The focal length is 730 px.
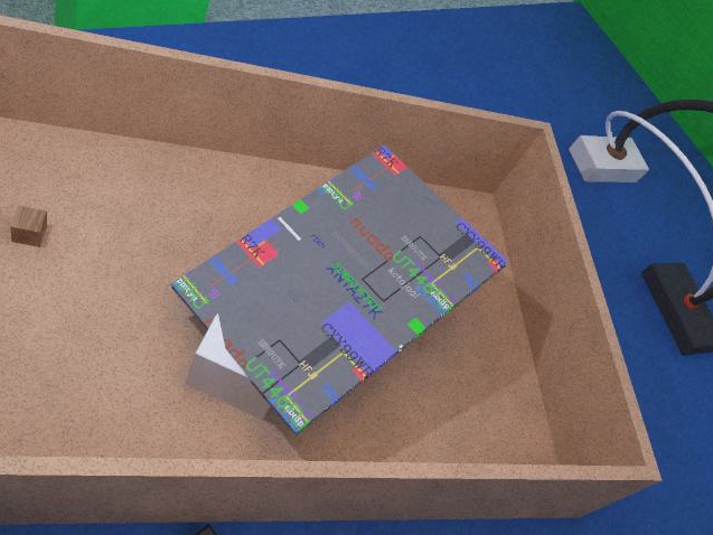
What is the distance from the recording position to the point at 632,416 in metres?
0.626

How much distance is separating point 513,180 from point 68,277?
49.8cm

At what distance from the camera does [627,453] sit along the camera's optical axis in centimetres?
62.5

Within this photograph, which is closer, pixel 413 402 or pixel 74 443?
pixel 74 443

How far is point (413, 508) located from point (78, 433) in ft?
0.914

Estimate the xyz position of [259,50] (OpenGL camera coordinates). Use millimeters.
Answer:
(-120, 267, -894)

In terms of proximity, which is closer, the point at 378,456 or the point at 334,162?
the point at 378,456

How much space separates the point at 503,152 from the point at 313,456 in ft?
1.343

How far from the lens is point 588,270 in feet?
2.313

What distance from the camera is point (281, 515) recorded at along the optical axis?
1.913ft

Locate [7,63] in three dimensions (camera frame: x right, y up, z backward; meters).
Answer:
(-0.317, 0.186, -0.659)

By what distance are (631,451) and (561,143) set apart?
0.502 metres

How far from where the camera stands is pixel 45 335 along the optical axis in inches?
24.13

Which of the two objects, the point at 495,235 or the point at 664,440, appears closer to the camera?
the point at 664,440

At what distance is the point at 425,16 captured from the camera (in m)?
1.053

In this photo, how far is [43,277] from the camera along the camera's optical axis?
0.640 m

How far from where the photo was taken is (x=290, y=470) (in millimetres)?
499
